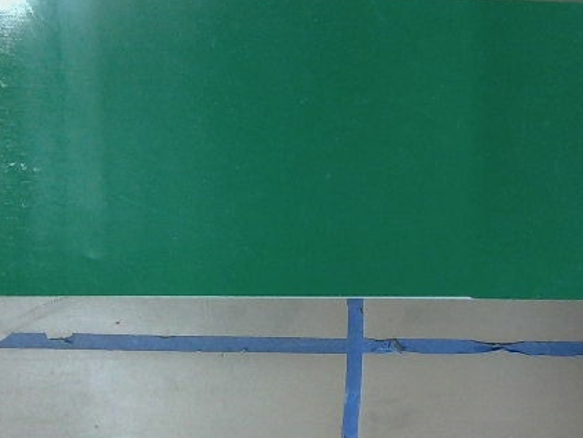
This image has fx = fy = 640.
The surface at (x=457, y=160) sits 32.0 cm from the camera.
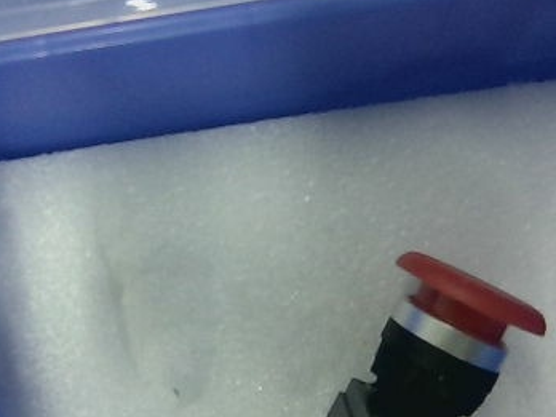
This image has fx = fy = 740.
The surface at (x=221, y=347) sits 20.2 cm from the camera.
